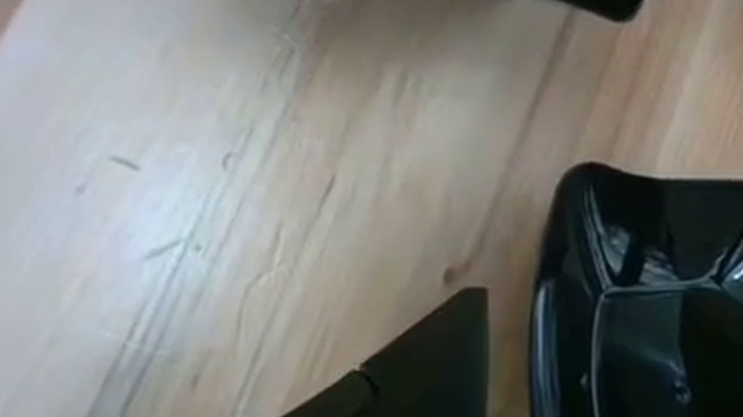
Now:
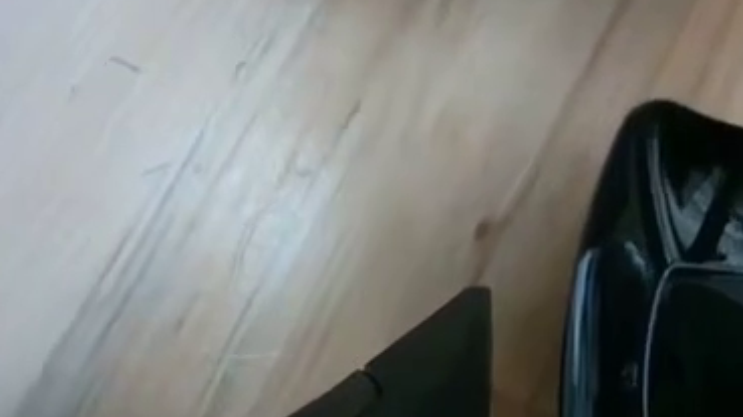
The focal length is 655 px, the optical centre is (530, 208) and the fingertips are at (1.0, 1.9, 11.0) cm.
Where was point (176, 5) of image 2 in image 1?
[162, 104]
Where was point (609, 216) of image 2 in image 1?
[556, 254]
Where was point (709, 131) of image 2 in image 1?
[626, 183]
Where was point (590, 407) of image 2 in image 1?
[556, 406]
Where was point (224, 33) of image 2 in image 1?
[209, 128]
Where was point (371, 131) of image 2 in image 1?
[346, 201]
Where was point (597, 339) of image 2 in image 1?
[555, 353]
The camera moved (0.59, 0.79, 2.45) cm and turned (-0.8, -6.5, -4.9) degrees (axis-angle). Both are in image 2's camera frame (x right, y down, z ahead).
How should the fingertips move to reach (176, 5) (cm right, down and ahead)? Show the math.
In image 1: (162, 104)
Lens distortion: small
Without the rotation = (162, 104) rotated by (0.8, 6.5, 4.9) degrees = (263, 74)
Shift in x = 263 − 176 = 87 px
Pixels from centre = 263 − 530 = -267 px
Depth = (focal length × move right − pixels from centre × move ahead) ÷ shift = (655 × 0.59 − (-267) × 2.45) ÷ 87 = (386.45 − (-654.15)) ÷ 87 = 1040.6 ÷ 87 = 12.0 cm
Right of the camera = (x − centre x) × depth ÷ focal length = (176 − 530) × 12.0 ÷ 655 = -6.5 cm
Down from the camera = (y − centre y) × depth ÷ focal length = (5 − 208) × 12.0 ÷ 655 = -3.7 cm
Offset = (right, down, depth) − fingertips = (-6.5, -3.7, 12.0) − (1.0, 1.9, 11.0) = (-7.5, -5.6, 1.0) cm
If I closed now, would that point be between the fingertips? no
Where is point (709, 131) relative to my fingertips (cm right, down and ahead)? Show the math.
In image 1: (626, 183)
Lens distortion: small
Without the rotation = (626, 183) rotated by (0.8, 6.5, 4.9) degrees = (706, 185)
Shift in y = 185 − 131 = 54 px
Pixels from centre = 185 − 208 = -23 px
Depth = (focal length × move down − pixels from centre × move ahead) ÷ shift = (655 × 0.79 − (-23) × 2.45) ÷ 54 = (517.45 − (-56.35)) ÷ 54 = 573.8 ÷ 54 = 10.6 cm
Right of the camera = (x − centre x) × depth ÷ focal length = (709 − 530) × 10.6 ÷ 655 = 2.9 cm
Down from the camera = (y − centre y) × depth ÷ focal length = (131 − 208) × 10.6 ÷ 655 = -1.2 cm
Offset = (right, down, depth) − fingertips = (2.9, -1.2, 10.6) − (1.0, 1.9, 11.0) = (1.9, -3.1, -0.4) cm
If I closed now, would that point be between the fingertips? no
